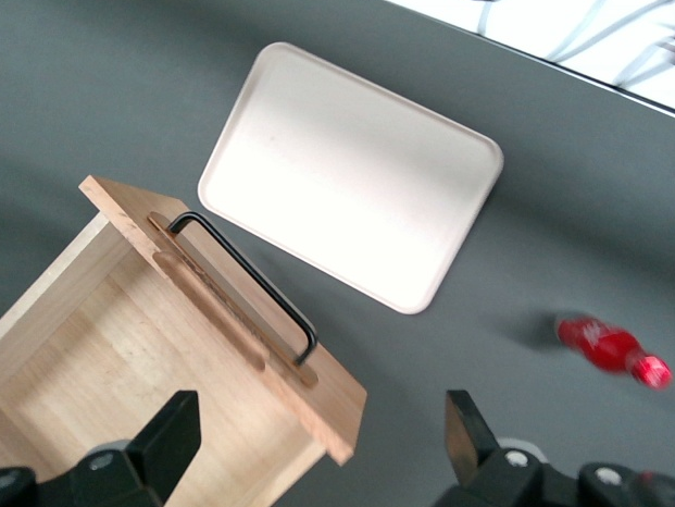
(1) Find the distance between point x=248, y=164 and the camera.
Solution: 62.6 centimetres
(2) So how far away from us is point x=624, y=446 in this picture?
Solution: 56.2 centimetres
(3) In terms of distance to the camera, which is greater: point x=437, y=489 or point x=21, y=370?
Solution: point x=437, y=489
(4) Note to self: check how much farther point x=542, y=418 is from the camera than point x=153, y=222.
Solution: 21.9 centimetres
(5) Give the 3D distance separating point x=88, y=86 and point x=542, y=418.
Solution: 84.7 centimetres
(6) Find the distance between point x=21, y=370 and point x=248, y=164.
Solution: 37.4 centimetres
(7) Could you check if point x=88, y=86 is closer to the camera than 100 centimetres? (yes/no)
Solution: yes
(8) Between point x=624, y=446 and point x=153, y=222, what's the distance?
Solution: 65.5 centimetres
